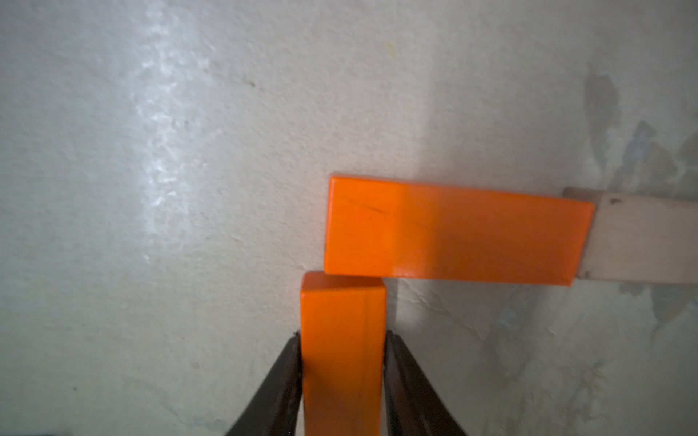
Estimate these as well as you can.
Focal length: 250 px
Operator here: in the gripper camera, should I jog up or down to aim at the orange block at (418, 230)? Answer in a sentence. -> Shift up.
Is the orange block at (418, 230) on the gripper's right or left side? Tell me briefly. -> Right, judging by the image.
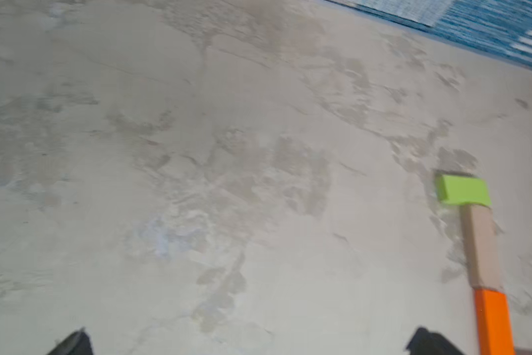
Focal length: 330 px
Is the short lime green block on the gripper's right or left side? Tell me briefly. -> Right, judging by the image.
